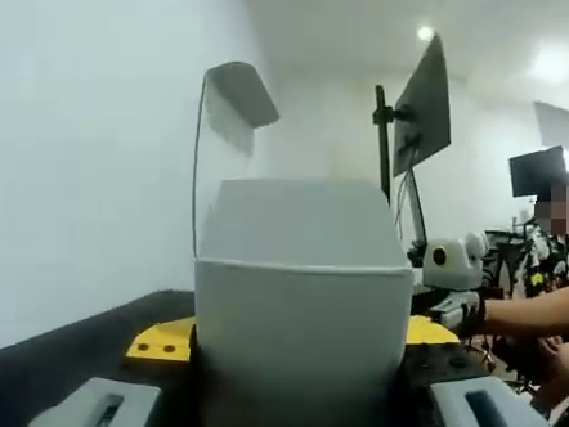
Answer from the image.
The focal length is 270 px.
(1) So how far away from us is the spot at (155, 202) in this picture?
1. 14.2 in
2. 27.9 in
Solution: 2. 27.9 in
(2) How long would a straight line from the spot at (419, 17) to the spot at (498, 138) be?
1. 242.3 in
2. 466.7 in
3. 125.8 in
4. 65.4 in
Solution: 4. 65.4 in
(3) Figure out whether the spot at (165, 236) or the spot at (498, 138) is nearer the camera.
1. the spot at (165, 236)
2. the spot at (498, 138)
Solution: 1. the spot at (165, 236)
(4) Estimate depth: the spot at (419, 17).
1. 117.3 in
2. 82.4 in
3. 57.9 in
4. 166.9 in
Solution: 3. 57.9 in
(5) In this picture, how far from the camera is the spot at (76, 118)?
1. 15.5 in
2. 69.4 in
3. 32.8 in
4. 146.8 in
Solution: 1. 15.5 in
